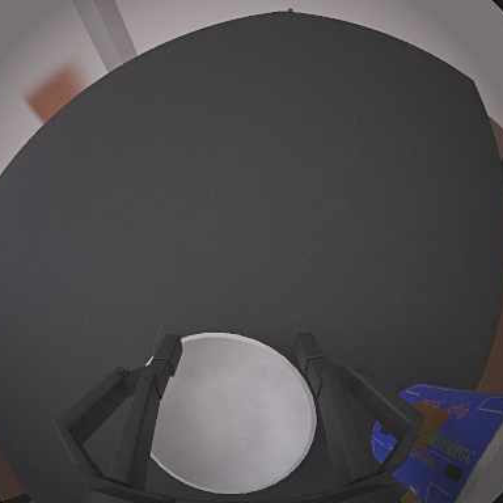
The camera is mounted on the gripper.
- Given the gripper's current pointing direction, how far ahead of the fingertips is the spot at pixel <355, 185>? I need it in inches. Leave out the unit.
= 3.5
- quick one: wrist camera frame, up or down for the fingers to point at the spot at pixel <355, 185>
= up
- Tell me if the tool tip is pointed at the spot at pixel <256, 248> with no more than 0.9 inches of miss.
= nope
